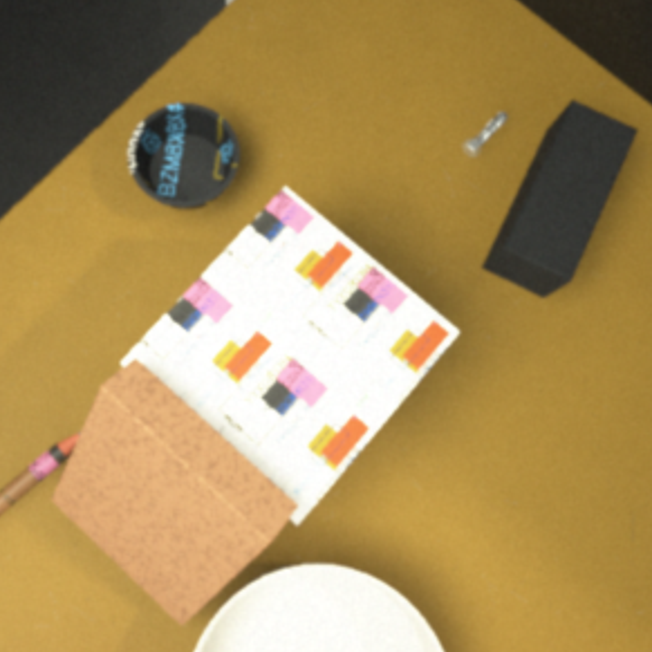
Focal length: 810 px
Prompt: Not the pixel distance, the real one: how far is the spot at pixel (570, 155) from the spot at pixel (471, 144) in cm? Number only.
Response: 6

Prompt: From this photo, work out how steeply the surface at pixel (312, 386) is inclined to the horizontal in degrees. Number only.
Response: 0

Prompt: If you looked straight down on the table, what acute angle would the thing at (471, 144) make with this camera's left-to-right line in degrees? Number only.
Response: 47

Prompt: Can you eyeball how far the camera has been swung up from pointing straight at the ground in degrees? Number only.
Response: 12

